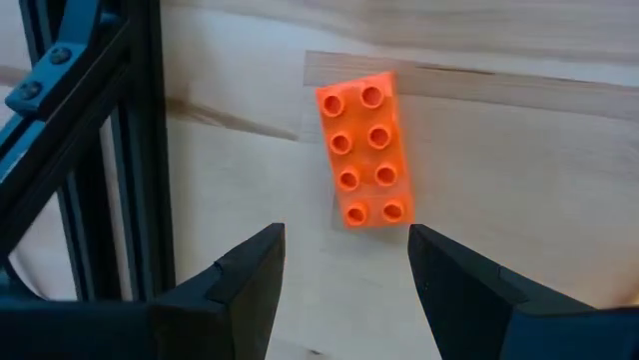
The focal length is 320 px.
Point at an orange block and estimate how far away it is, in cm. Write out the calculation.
Pixel: (364, 150)
Edges: (354, 80), (377, 226)
Apparent span = sqrt((377 - 354)^2 + (226 - 80)^2) = 148 px
Actual span ≈ 6.3 cm
Depth = focal length * actual span / apparent span = 320 * 6.3 / 148 = 13.6 cm
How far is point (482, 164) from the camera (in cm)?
14.0
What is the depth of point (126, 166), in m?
0.186
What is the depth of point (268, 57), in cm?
15.7
